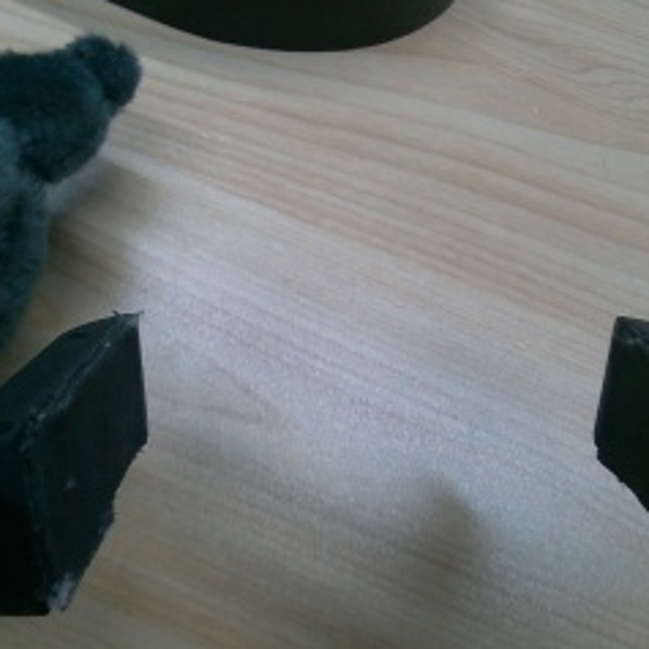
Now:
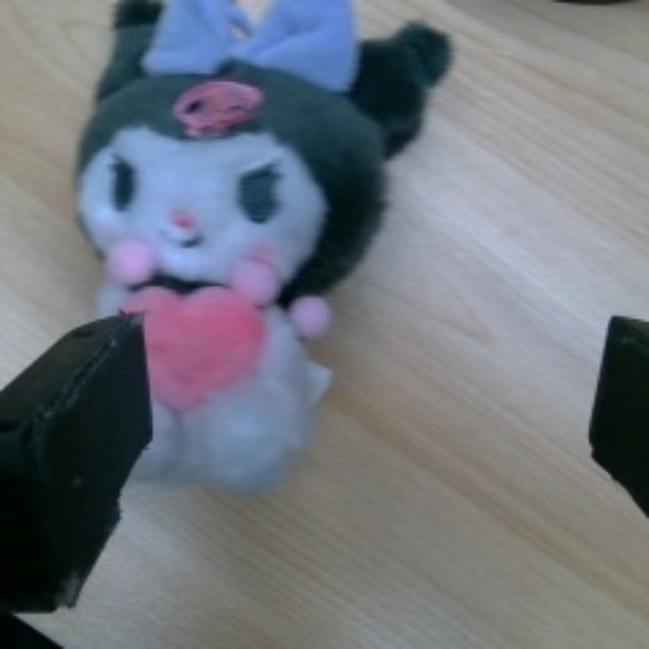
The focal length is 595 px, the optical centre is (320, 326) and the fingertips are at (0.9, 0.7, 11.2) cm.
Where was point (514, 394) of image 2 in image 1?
[331, 491]
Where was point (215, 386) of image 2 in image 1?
out of view
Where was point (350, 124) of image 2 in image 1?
out of view
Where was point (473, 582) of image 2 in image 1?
out of view
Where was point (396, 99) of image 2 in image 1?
[40, 97]
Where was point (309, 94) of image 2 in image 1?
out of view
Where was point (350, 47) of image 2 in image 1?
out of view
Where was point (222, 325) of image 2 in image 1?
out of view
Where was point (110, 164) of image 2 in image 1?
out of view
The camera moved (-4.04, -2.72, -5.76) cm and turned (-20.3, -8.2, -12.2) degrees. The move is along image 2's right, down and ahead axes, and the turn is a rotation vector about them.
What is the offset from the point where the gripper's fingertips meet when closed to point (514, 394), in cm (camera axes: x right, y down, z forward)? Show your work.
Same point in image 1: (331, 491)
Lens distortion: small
Without the rotation = (331, 491) rotated by (20.3, 8.2, 12.2) degrees = (403, 285)
Shift in x = 403 − 514 = -111 px
Pixels from centre = 403 − 320 = 83 px
Depth = (focal length × move right − pixels from centre × move ahead) ÷ shift = (595 × (-4.04) − 83 × (-5.76)) ÷ (-111) = (-2403.8 − (-478.08)) ÷ (-111) = -1925.72 ÷ (-111) = 17.3 cm
Right of the camera = (x − centre x) × depth ÷ focal length = (514 − 320) × 17.3 ÷ 595 = 5.6 cm
Down from the camera = (y − centre y) × depth ÷ focal length = (394 − 326) × 17.3 ÷ 595 = 2.0 cm
From the fingertips = (right, down, depth) − fingertips = (5.6, 2.0, 17.3) − (0.9, 0.7, 11.2) = (4.7, 1.3, 6.1) cm
Would closing now pinch that exact spot? no
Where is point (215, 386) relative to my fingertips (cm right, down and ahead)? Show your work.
Same point in image 1: out of view, so can't triangulate
Depth ≈ 11.7 cm
Right of the camera = (x − centre x) × depth ÷ focal length = (215 − 320) × 11.7 ÷ 595 = -2.1 cm
Down from the camera = (y − centre y) × depth ÷ focal length = (386 − 326) × 11.7 ÷ 595 = 1.2 cm
From the fingertips = (right, down, depth) − fingertips = (-2.1, 1.2, 11.7) − (0.9, 0.7, 11.2) = (-3.0, 0.5, 0.5) cm
Would closing now pinch that exact spot? maybe
